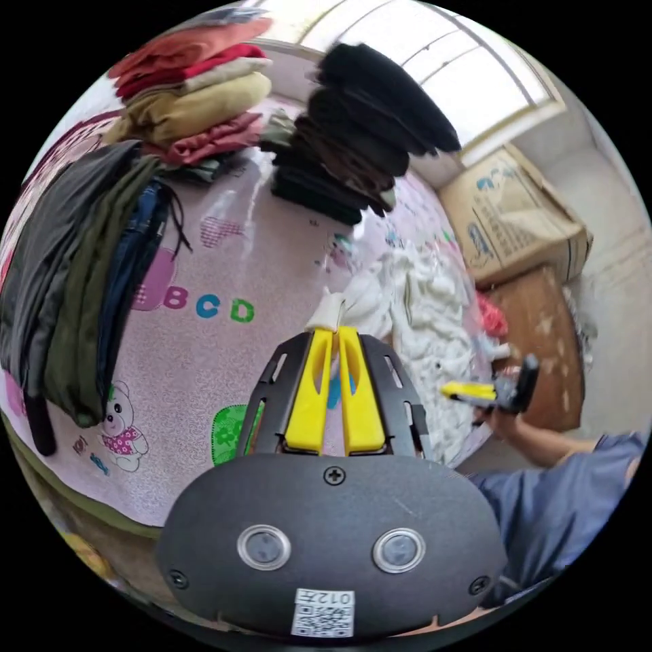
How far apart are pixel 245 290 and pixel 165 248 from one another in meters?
0.189

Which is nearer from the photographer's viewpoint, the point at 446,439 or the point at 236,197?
the point at 236,197

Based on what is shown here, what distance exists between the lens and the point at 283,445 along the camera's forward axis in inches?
2.50

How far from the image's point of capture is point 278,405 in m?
0.073

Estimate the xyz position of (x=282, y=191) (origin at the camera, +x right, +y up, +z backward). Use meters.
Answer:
(-0.113, 0.350, -0.393)

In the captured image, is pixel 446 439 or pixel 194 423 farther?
pixel 446 439

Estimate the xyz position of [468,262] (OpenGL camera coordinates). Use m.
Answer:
(0.895, 0.444, -0.972)

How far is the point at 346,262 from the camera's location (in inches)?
18.17

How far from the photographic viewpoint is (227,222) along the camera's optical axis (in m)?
0.332

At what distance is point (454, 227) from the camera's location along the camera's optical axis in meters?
1.071

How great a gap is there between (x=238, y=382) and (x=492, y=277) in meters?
1.343

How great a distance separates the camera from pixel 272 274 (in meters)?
0.355

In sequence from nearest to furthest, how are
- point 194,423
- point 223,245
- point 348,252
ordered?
point 194,423
point 223,245
point 348,252

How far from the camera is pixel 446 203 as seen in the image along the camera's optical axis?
1.148 m

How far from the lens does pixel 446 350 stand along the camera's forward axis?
0.592 meters

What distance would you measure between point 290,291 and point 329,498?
35.7 cm

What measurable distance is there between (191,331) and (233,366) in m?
0.090

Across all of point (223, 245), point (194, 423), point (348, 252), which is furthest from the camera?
point (348, 252)

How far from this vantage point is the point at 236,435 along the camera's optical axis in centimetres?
25.5

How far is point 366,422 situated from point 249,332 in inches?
11.22

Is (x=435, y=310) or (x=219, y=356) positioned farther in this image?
(x=435, y=310)

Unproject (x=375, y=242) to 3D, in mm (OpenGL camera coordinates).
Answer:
(146, 278, -545)

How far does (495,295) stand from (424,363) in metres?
0.932
